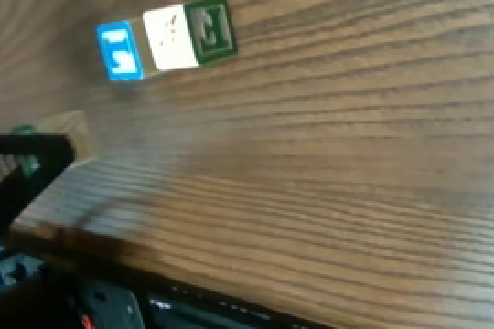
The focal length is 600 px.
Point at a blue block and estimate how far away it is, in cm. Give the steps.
Pixel: (116, 37)
Endpoints: (112, 21), (126, 78)
Apparent size = sqrt((126 - 112)^2 + (78 - 21)^2) = 59 px
Real size: about 3.0 cm
Depth = focal length * real size / apparent size = 600 * 3.0 / 59 = 30.5 cm
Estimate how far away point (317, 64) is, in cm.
27.9
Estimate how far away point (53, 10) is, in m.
0.385
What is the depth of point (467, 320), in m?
0.280
